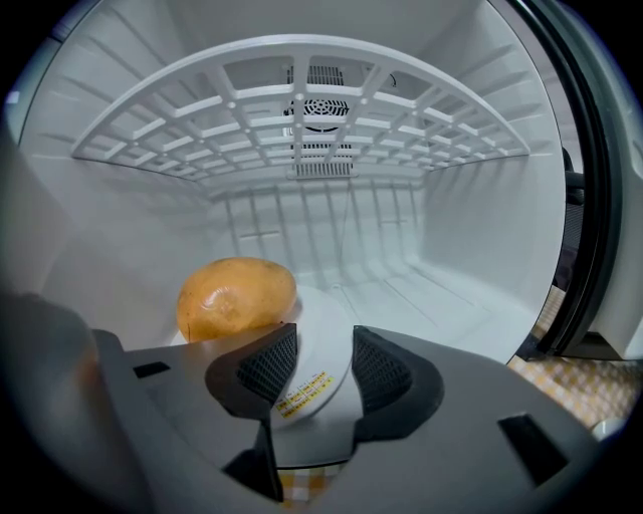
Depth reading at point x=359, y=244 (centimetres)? 23.8cm
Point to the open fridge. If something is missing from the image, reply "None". x=402, y=232
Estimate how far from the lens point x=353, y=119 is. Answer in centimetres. 8.4cm
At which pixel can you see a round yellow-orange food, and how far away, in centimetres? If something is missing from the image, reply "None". x=236, y=296, 8.4cm
